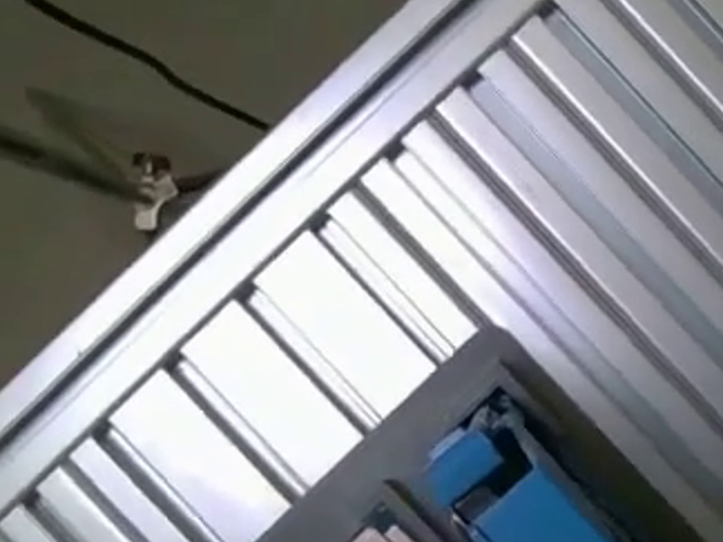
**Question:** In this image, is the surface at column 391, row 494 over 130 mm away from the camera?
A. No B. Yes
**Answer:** B

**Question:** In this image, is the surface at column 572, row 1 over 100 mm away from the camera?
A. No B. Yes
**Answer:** B

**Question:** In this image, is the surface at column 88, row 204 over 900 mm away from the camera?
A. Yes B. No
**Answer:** A

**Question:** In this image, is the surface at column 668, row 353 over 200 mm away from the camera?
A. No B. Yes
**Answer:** B

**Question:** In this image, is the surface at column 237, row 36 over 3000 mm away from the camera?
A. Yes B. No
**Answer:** B

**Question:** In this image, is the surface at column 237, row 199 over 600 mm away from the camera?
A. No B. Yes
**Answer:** A

